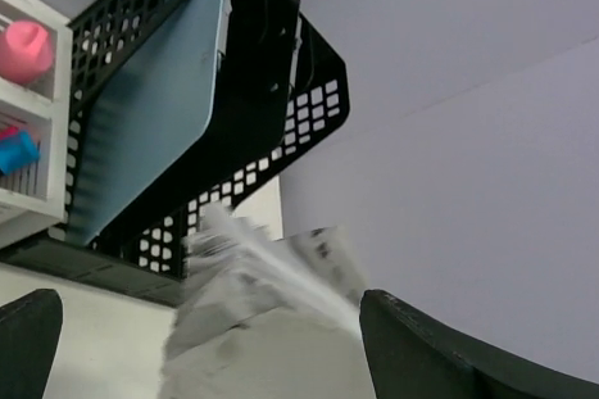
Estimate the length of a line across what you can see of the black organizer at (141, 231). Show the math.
Physical span ~ 34.6 cm
Opposite edges: (96, 286), (299, 14)
Apparent span = sqrt((299 - 96)**2 + (286 - 14)**2) = 339 px
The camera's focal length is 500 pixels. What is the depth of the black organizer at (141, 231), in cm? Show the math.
Distance from the camera = focal length * physical span / apparent span = 500 * 34.6 / 339 = 51.0 cm
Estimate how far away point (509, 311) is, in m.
0.708
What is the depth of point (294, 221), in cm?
97.3
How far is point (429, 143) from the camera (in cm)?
84.5
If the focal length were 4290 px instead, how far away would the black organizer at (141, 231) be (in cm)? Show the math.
Distance from the camera = focal length * physical span / apparent span = 4290 * 34.6 / 339 = 437.9 cm
